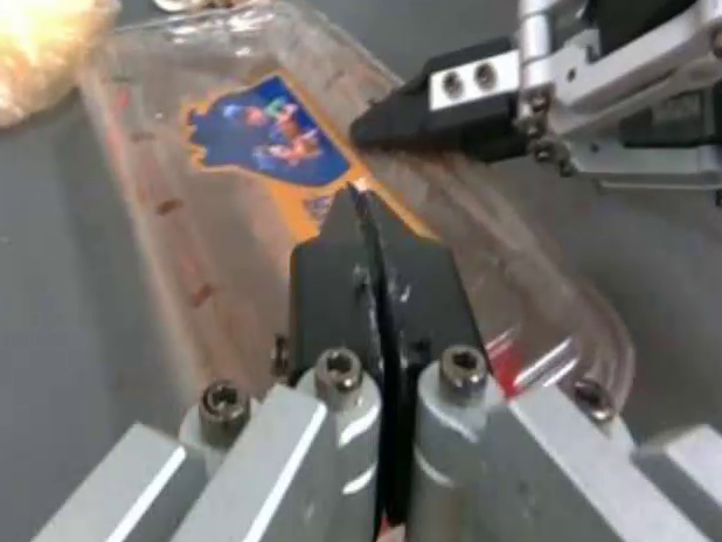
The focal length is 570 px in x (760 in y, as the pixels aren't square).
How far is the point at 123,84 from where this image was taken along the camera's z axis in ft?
0.83

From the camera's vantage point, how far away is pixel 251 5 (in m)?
0.30

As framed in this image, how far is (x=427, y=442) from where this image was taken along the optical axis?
0.316ft

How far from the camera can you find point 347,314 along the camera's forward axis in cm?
11.0

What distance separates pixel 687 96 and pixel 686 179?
26mm

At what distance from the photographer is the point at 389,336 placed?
0.364ft

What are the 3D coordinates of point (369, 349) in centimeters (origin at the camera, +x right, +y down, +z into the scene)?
(0.1, 1.1, 10.4)

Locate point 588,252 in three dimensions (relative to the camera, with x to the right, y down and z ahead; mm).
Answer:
(88, -6, 230)

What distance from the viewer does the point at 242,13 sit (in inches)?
11.47

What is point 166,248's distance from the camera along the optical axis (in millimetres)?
207

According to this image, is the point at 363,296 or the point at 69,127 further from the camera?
the point at 69,127

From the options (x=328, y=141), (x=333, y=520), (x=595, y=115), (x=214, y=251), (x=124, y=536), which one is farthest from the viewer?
(x=328, y=141)

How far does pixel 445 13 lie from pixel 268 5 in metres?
0.11

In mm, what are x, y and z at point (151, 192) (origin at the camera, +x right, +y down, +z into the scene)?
(-85, -24, 223)

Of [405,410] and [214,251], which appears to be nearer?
[405,410]

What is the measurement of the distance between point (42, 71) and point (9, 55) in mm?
13

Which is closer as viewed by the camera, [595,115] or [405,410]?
[405,410]

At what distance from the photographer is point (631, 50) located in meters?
0.16

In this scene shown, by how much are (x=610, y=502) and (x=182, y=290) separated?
0.16 meters

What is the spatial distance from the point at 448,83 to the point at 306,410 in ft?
0.47

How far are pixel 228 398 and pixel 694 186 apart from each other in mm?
162

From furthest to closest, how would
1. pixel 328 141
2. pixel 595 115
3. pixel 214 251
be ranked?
pixel 328 141 > pixel 214 251 > pixel 595 115

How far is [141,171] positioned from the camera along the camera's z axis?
0.23m
